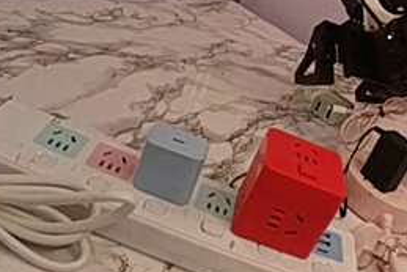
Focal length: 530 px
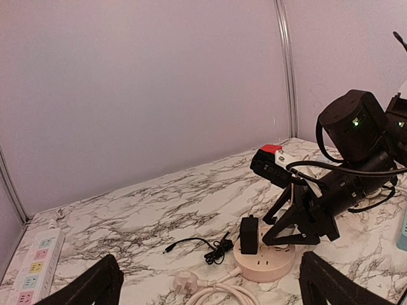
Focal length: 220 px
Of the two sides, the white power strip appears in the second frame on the left.
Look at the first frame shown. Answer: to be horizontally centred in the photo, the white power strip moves right.
